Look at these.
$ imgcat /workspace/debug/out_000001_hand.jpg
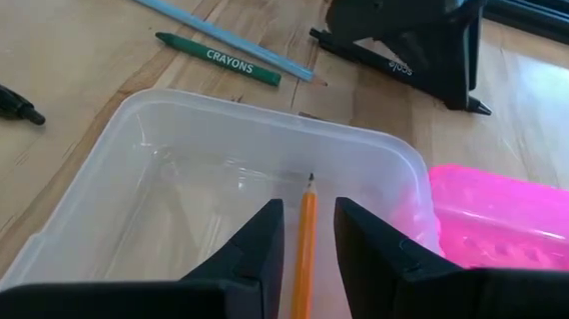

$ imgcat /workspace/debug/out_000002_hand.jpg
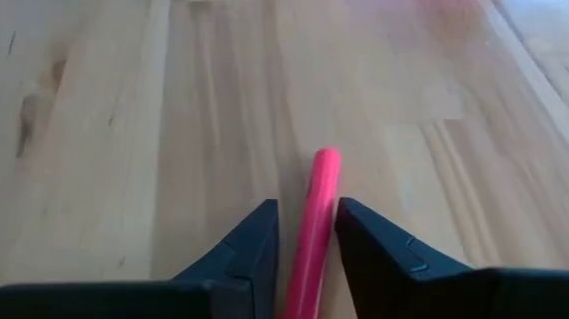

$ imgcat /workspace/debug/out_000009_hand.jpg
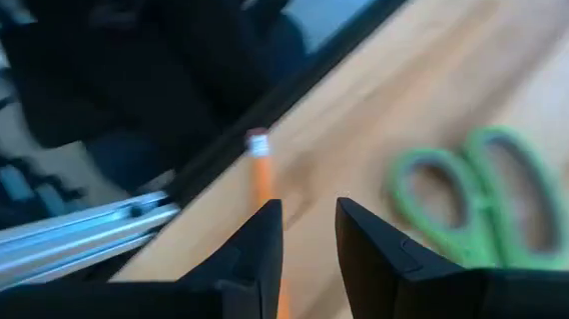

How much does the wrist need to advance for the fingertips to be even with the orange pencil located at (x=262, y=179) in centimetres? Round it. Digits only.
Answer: 7
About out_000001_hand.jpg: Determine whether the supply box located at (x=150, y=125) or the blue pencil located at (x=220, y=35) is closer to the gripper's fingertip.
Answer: supply box
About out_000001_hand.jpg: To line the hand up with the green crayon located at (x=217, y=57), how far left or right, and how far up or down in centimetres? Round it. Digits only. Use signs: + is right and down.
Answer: (-5, -4)
